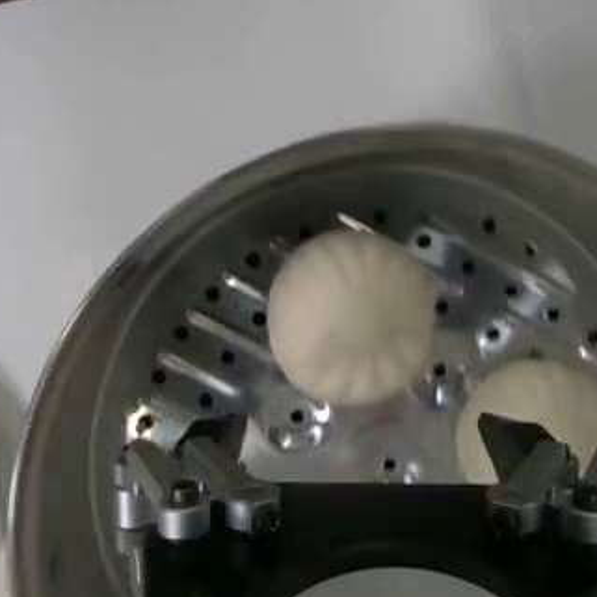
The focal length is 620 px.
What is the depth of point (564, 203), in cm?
27.3
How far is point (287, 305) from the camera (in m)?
0.258
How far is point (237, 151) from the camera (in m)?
0.431
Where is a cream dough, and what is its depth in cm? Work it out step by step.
Pixel: (352, 296)
Edges: (351, 231), (351, 404)
Span in pixels = 404 − 231 = 173 px
Physical span ≈ 7.4 cm
Distance = focal length × physical span ÷ span in pixels = 620 × 7.4 ÷ 173 = 26.5 cm
